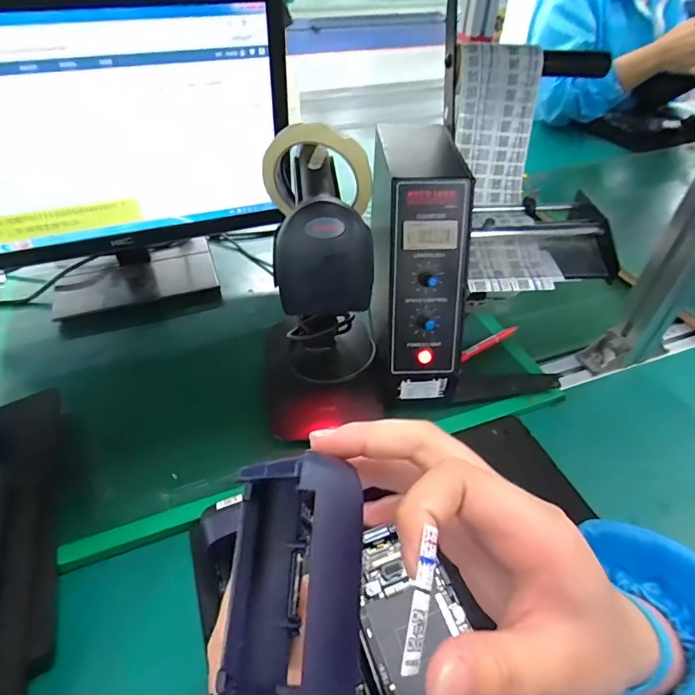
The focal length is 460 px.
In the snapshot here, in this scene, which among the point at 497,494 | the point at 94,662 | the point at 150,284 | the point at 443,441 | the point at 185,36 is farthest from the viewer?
the point at 150,284

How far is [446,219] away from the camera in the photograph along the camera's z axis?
39.7 cm

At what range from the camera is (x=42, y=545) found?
0.36 m

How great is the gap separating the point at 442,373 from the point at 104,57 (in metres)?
0.44

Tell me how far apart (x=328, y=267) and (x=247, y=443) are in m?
0.23

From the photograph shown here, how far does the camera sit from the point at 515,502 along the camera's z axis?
14.6cm

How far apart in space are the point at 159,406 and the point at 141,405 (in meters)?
0.02

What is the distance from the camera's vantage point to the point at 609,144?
50.98 inches

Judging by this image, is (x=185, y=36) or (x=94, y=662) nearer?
(x=94, y=662)

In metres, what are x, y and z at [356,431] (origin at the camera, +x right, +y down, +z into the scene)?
(0.004, 0.031, 0.170)

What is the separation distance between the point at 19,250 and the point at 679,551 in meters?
0.68

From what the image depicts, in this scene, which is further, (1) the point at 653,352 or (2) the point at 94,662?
(1) the point at 653,352

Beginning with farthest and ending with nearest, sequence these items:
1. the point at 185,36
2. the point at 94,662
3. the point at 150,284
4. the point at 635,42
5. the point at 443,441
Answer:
the point at 635,42 → the point at 150,284 → the point at 185,36 → the point at 94,662 → the point at 443,441

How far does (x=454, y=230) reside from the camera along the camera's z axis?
400 millimetres

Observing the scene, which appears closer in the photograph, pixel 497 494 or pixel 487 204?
pixel 497 494

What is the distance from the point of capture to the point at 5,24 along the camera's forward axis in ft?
1.30

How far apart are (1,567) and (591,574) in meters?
0.37

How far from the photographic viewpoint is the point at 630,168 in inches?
49.50

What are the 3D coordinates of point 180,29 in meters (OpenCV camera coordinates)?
(-0.162, -0.307, 0.443)

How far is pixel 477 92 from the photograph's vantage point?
0.45m

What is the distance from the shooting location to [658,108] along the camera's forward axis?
1087 millimetres

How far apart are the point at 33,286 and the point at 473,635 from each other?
0.71 meters

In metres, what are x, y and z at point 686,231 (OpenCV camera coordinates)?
(0.332, -0.113, 0.448)
